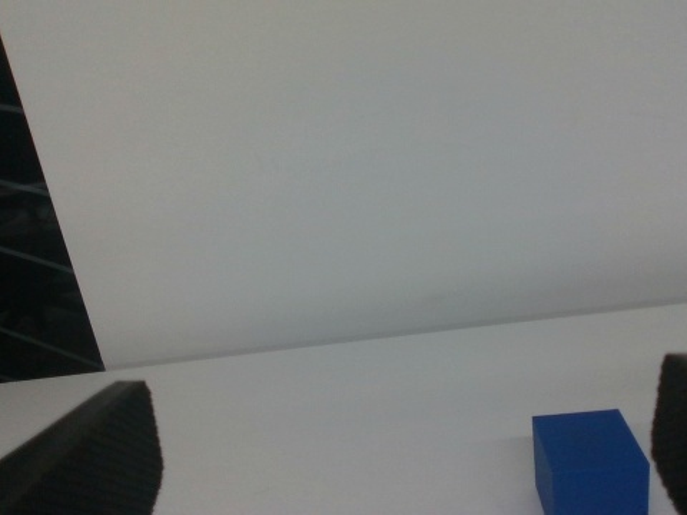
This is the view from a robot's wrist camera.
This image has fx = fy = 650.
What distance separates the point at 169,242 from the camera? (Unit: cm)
Somewhere near 62.6 centimetres.
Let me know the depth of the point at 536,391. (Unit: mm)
I'd estimate 487 millimetres.
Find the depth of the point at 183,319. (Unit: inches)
That's 25.7 inches.
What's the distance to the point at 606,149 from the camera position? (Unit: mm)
Depth: 584 millimetres.
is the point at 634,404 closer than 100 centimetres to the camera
Yes
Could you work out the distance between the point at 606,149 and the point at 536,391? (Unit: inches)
Approximately 9.6 inches.
